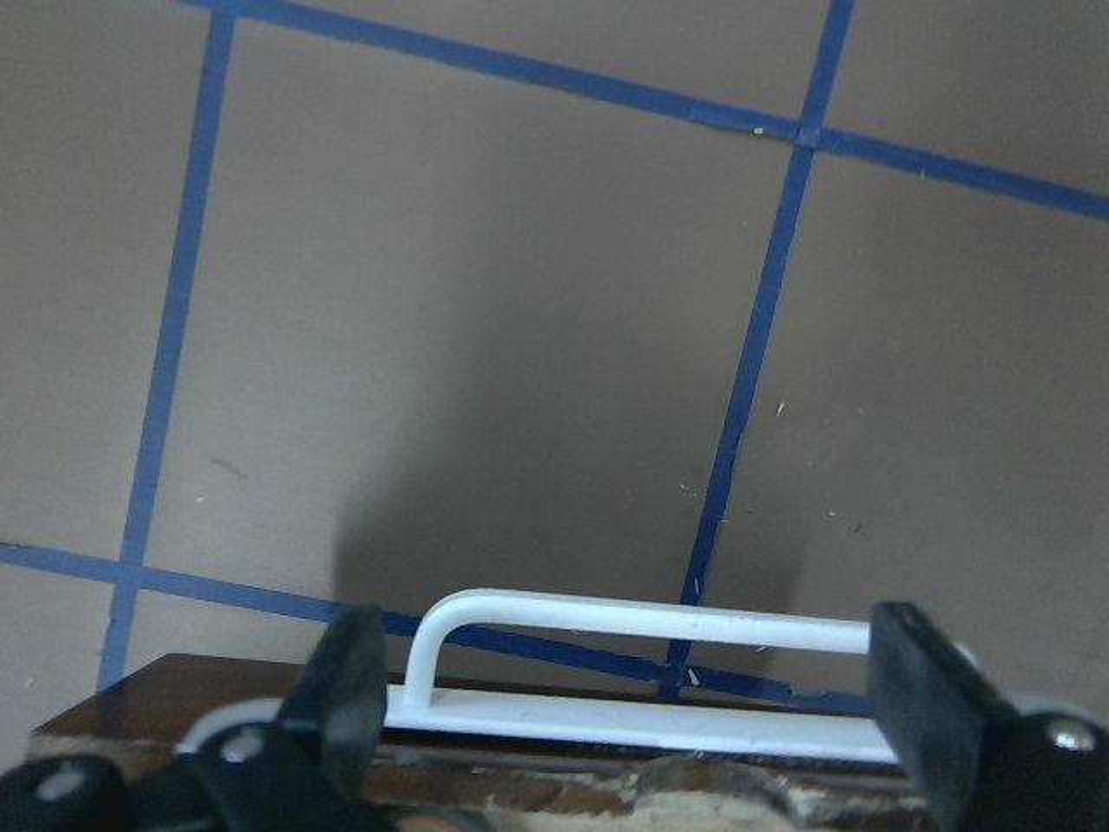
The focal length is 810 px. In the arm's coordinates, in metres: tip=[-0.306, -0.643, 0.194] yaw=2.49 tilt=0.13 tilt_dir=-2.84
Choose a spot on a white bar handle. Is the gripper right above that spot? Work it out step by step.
White bar handle: at (642, 617)
Spot straight below the gripper: (572, 458)
Error right in the picture ≈ 0.012 m
Error up in the picture ≈ -0.024 m
Picture right, in the arm's axes = (cos(yaw), sin(yaw)) = (cos(2.49), sin(2.49)) = (-0.795, 0.606)
Picture up, in the arm's axes = (-sin(yaw), cos(yaw)) = (-0.606, -0.795)
Move = error right * picture right + error up * picture up = 0.012 * (-0.795, 0.606) + (-0.024) * (-0.606, -0.795) = (0.005, 0.026) m
Goal = tip + move = (-0.306, -0.643) + (0.005, 0.026) = (-0.301, -0.617) m
Length of the move = sqrt(0.005^2 + 0.026^2) = 0.026 m
Lined up (within 0.02 m)? 0.026 >= 0.02, so no
